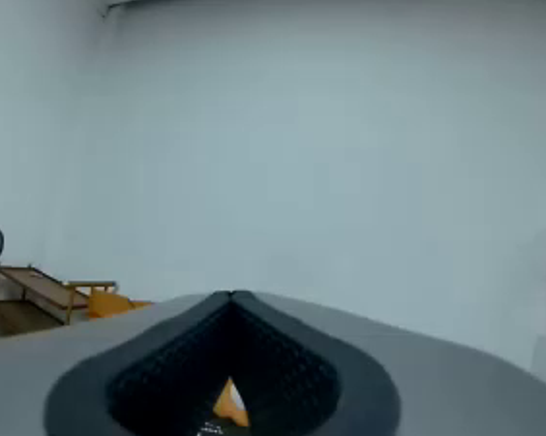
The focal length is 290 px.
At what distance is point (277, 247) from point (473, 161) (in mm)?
994

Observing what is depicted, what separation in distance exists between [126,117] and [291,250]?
1.338 meters

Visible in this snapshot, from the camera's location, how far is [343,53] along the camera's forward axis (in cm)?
139.8

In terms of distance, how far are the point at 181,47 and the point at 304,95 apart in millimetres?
937

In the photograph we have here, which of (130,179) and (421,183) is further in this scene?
(130,179)

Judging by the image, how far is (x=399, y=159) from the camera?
1303 mm

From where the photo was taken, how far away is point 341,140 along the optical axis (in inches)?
53.88

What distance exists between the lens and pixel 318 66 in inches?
56.00

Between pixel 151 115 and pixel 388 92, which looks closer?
pixel 388 92

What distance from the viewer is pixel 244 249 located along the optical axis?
56.05 inches

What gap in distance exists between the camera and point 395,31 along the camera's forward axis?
1.338m

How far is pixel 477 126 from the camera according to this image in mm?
1225

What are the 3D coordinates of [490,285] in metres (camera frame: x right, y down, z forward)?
(0.951, 0.327, 1.167)

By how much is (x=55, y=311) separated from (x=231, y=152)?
1.441m

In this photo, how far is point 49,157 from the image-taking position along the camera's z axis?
1642 mm

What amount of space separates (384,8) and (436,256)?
1.345 metres

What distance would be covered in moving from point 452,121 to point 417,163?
0.931ft

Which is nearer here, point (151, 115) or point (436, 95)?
point (436, 95)

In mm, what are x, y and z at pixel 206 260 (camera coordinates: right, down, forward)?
(-331, 220, 1458)

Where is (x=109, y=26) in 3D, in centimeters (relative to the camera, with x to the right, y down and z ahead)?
(-133.0, -153.4, 181.4)

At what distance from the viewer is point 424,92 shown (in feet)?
4.237
